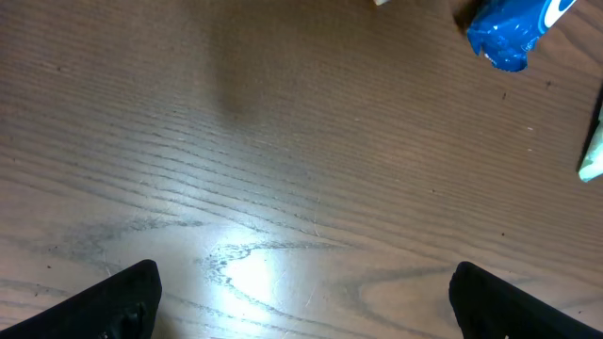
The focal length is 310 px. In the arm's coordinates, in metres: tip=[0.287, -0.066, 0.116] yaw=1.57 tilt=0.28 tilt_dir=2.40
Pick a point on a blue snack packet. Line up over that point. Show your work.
Blue snack packet: pixel (512, 23)
Going straight down, the gripper lands at: (268, 173)
Error right in the image ≈ 0.142 m
Error up in the image ≈ 0.096 m
Image right, in the arm's axes = (cos(yaw), sin(yaw)) = (cos(1.57), sin(1.57)) = (0.001, 1.000)
Image up, in the arm's axes = (-sin(yaw), cos(yaw)) = (-1.000, 0.001)
Move = error right × image right + error up × image up = 0.142 × (0.001, 1.000) + 0.096 × (-1.000, 0.001) = (-0.096, 0.142) m
Goal = tip + move = (0.287, -0.066) + (-0.096, 0.142) = (0.191, 0.076) m
Distance to move = √((-0.096)² + 0.142²) = 0.171 m
Lined up to begin with (within 0.02 m)? 0.171 ≥ 0.02, so no
